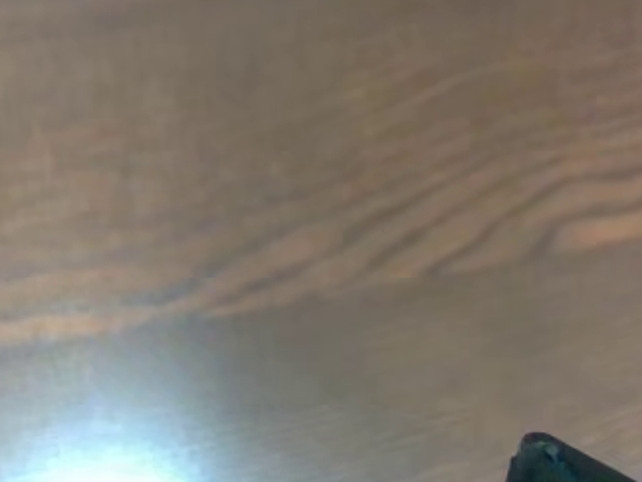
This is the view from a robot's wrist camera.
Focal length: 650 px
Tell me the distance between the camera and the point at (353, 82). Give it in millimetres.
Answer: 416
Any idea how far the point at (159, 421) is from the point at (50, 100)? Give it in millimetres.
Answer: 215
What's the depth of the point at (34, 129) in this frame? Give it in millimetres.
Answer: 386
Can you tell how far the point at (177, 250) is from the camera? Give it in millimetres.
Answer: 397
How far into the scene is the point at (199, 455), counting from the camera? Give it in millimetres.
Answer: 396
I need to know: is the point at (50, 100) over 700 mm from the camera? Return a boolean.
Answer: false
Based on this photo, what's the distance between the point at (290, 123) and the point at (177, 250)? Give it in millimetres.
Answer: 107
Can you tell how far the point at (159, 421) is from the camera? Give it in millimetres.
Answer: 393
